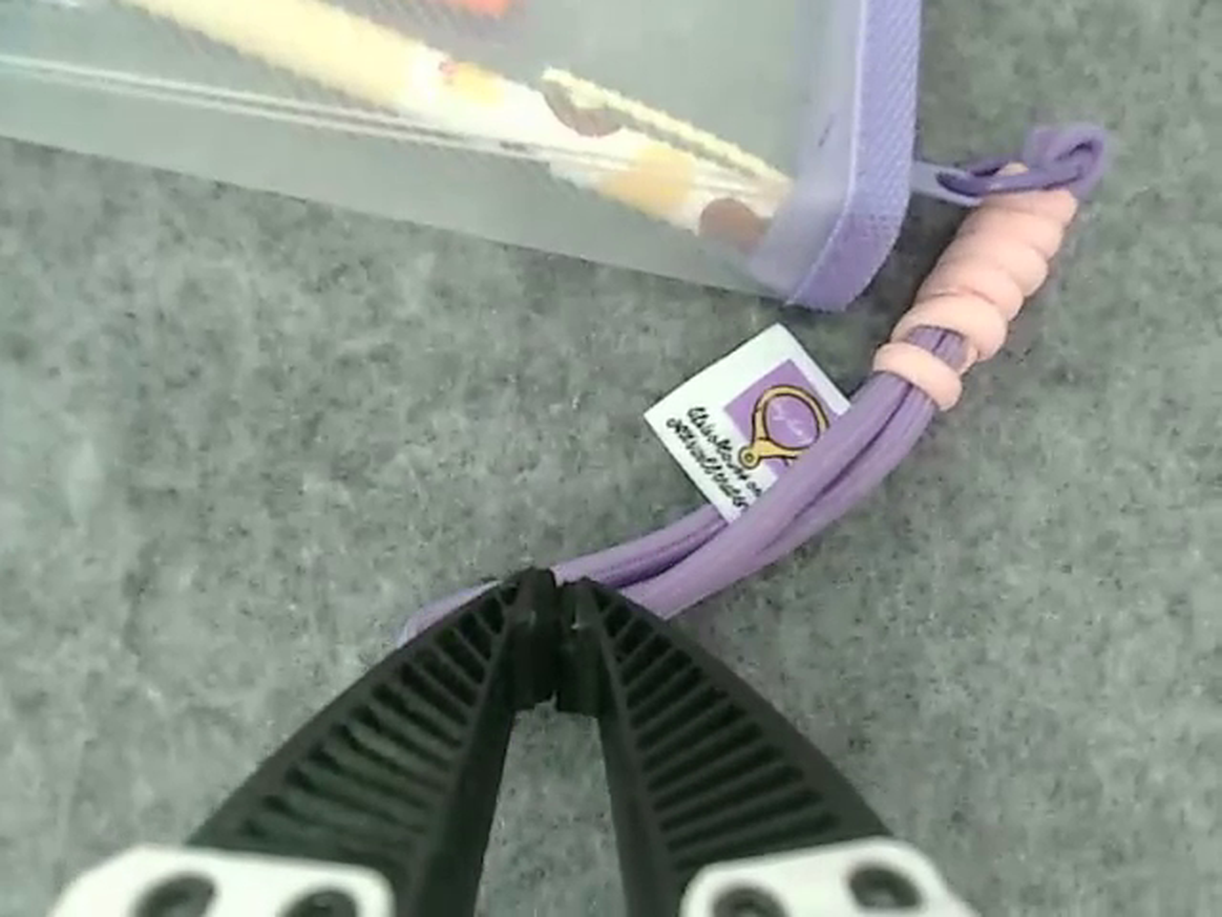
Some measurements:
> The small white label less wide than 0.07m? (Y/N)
Y
